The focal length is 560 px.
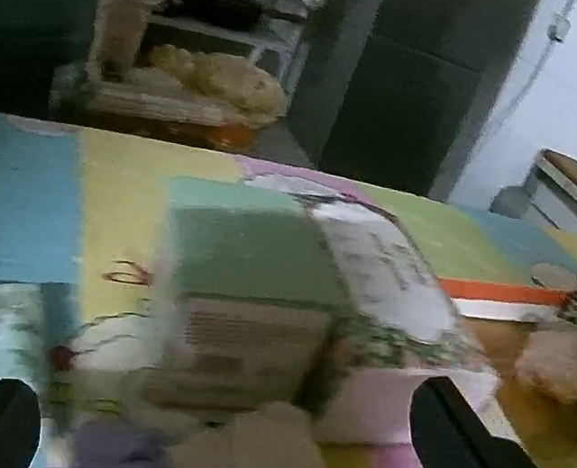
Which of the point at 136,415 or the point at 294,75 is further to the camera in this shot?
the point at 294,75

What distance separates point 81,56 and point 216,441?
91.3 centimetres

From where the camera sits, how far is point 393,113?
2.13m

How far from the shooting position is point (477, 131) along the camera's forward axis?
2.34 meters

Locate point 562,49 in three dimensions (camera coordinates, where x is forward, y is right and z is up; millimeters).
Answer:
(1919, 1100, 723)

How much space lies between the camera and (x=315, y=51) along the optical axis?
2238mm

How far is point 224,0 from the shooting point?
6.235 ft

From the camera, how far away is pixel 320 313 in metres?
0.22

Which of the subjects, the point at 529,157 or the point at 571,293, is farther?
the point at 529,157

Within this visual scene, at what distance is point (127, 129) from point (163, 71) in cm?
36.3

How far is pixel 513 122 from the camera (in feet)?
7.11

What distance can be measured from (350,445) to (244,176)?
254 millimetres

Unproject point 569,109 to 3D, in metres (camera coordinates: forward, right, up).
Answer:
(1.890, 1.085, 0.470)

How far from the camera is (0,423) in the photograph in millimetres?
87

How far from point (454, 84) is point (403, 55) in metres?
0.30

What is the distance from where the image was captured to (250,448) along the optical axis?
0.605ft

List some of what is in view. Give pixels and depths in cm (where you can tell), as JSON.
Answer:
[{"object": "dark fridge", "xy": [434, 30], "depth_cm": 195.2}, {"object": "floral tissue box", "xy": [398, 318], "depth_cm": 24.2}, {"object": "blue water jug", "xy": [23, 12]}, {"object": "green-topped box", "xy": [253, 309], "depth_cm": 20.9}]

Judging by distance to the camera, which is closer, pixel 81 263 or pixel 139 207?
pixel 81 263
